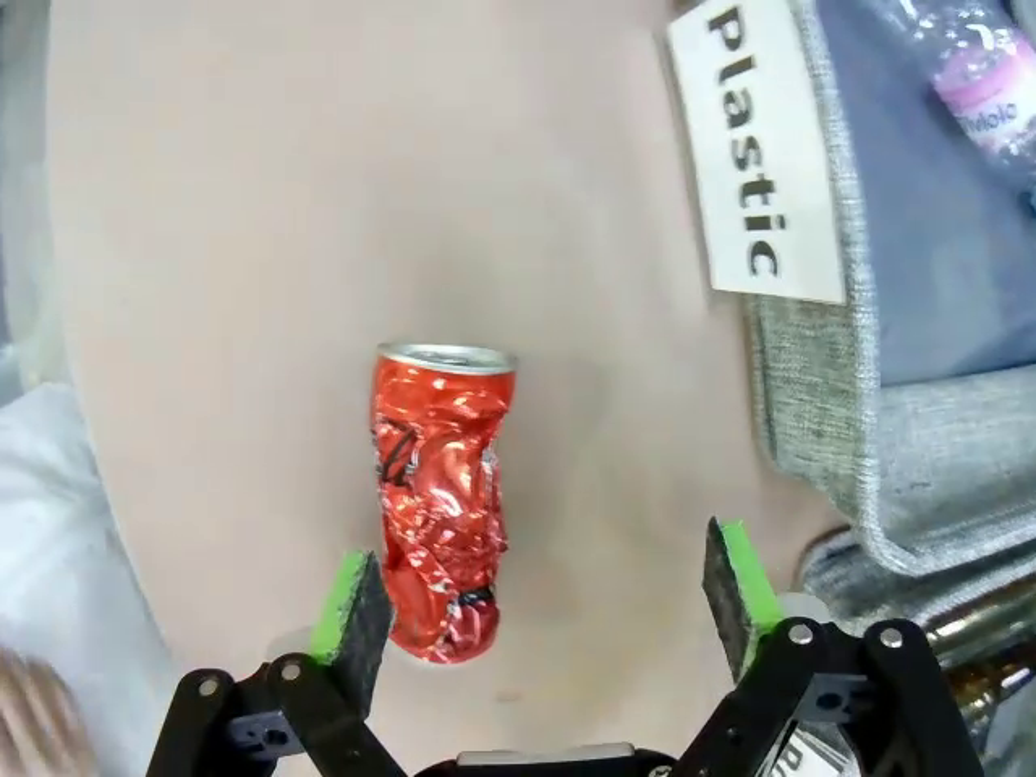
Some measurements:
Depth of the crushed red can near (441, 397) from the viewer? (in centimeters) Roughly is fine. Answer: About 19 centimeters.
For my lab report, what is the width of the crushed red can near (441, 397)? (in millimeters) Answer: Around 43 millimeters across.
